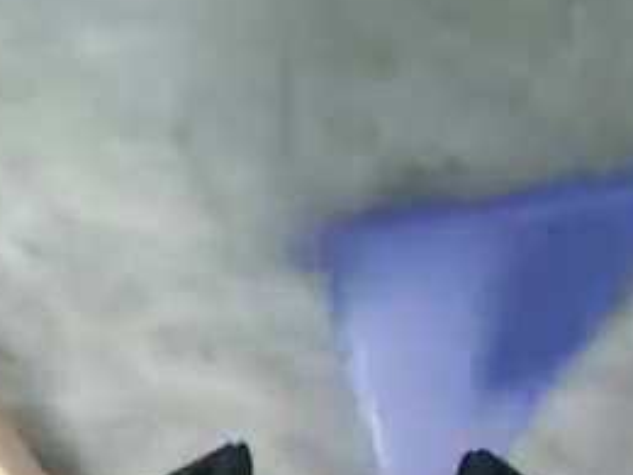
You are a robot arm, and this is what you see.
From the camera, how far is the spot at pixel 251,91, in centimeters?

14 cm

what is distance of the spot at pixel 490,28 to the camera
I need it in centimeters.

13 cm

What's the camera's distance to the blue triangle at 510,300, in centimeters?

14 cm

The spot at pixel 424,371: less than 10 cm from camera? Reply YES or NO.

NO

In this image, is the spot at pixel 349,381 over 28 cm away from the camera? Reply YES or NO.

NO

